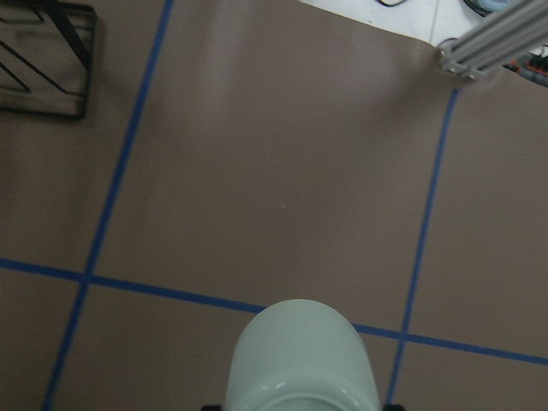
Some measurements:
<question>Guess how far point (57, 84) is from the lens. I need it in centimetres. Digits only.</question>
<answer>45.2</answer>
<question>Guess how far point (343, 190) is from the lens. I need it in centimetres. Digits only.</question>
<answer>50.9</answer>
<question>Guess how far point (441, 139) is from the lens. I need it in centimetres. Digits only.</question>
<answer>53.8</answer>
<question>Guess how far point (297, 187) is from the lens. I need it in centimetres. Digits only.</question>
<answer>49.7</answer>
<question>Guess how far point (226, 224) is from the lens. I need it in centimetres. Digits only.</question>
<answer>47.8</answer>
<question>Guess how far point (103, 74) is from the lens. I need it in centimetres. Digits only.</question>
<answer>46.2</answer>
